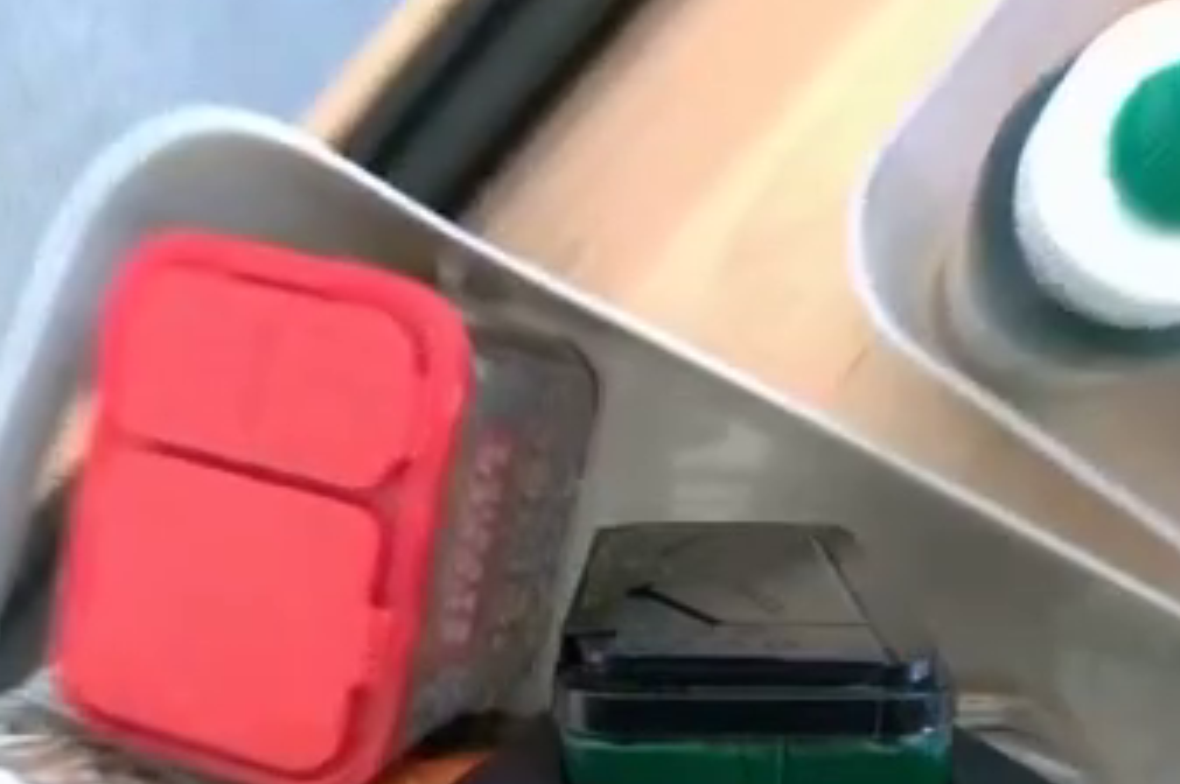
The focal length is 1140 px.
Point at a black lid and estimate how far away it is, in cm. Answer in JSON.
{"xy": [737, 635], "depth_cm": 8.9}
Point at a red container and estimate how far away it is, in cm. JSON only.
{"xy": [323, 502], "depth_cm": 13.3}
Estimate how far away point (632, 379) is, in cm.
20.5
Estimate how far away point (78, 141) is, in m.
1.090
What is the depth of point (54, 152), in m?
1.096
